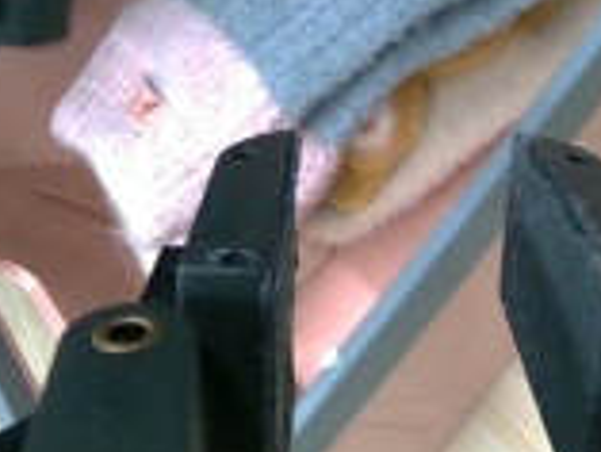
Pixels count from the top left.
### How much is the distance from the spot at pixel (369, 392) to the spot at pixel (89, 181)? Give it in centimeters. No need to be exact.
19 centimeters

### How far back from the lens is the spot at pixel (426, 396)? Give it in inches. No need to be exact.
8 inches

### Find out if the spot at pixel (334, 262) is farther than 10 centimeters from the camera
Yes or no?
yes

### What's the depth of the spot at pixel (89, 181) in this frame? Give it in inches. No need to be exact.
13 inches

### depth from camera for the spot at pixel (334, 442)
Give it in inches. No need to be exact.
7 inches

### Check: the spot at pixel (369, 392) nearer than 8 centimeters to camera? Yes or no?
no

